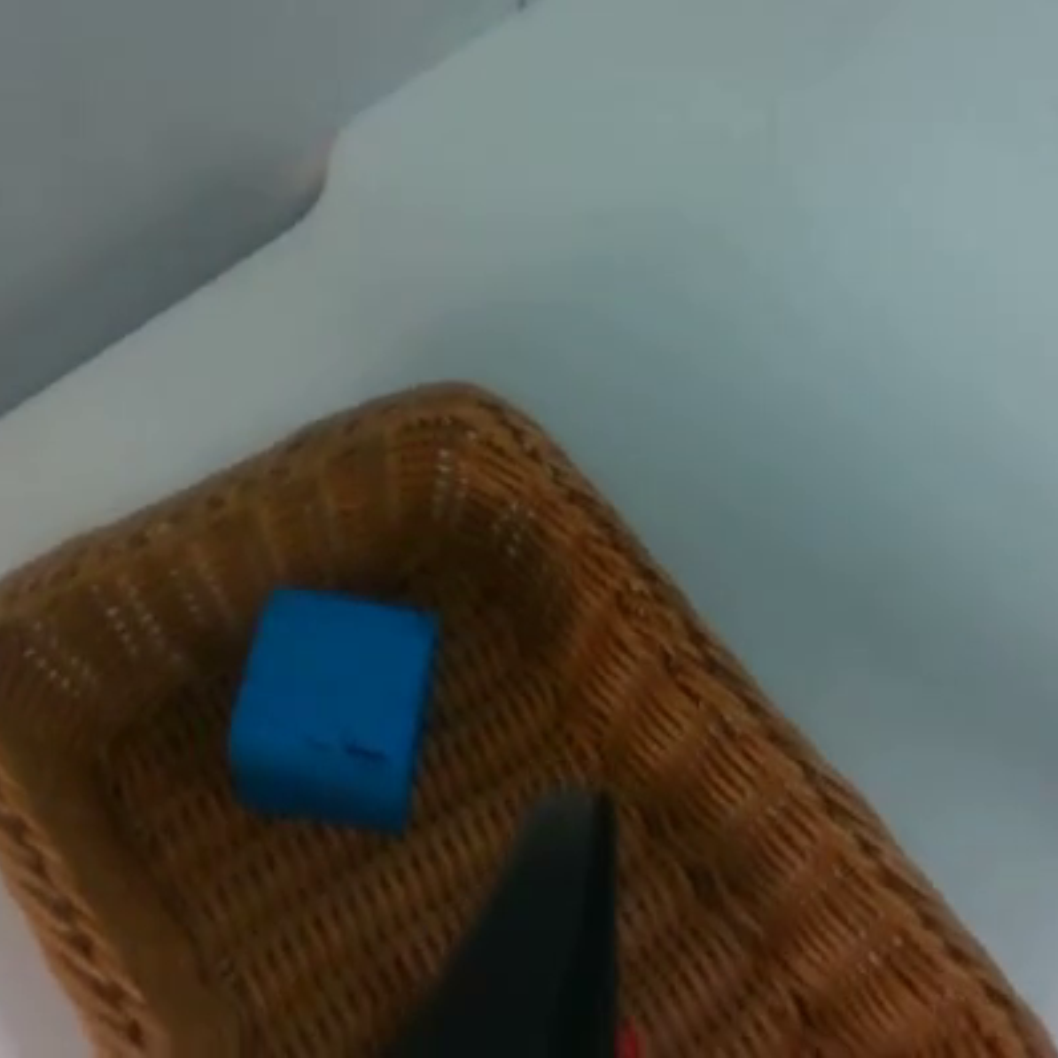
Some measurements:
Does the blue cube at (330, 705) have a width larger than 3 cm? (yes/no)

yes

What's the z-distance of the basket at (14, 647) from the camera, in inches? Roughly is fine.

Estimated at 18 in.

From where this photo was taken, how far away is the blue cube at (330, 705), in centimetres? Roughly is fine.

Around 45 cm.

